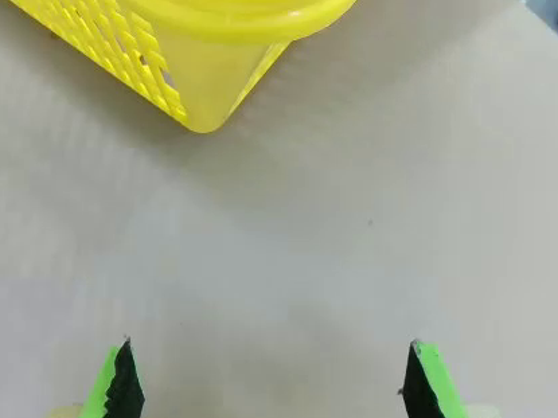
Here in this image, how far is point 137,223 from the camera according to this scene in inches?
9.76

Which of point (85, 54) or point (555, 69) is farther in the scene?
point (555, 69)

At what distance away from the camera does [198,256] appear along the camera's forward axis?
25.0 centimetres

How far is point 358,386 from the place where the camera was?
251mm

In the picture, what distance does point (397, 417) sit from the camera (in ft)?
0.824

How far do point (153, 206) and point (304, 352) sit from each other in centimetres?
11.1

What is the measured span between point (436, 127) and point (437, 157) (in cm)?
2.0

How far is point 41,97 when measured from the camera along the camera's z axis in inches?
9.87

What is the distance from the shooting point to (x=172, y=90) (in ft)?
0.636

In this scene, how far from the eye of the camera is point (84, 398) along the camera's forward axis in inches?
8.92

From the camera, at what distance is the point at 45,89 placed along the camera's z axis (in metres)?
0.252

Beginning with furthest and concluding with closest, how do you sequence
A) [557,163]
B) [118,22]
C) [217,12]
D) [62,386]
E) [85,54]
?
[557,163], [85,54], [62,386], [118,22], [217,12]

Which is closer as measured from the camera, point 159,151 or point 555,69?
point 159,151

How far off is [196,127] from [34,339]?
0.141m

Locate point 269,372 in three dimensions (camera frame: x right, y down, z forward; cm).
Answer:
(-0.5, 8.6, 24.5)

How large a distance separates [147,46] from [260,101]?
0.387 feet

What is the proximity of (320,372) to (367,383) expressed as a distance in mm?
28

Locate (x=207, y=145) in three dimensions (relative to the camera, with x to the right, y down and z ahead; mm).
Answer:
(-39, -34, 261)

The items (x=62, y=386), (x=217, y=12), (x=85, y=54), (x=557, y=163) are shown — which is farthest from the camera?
(x=557, y=163)

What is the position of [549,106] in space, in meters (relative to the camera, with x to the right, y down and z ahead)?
(0.192, -0.071, 0.304)

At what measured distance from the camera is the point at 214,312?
246 mm

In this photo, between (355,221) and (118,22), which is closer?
(118,22)

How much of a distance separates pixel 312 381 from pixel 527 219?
0.554 ft
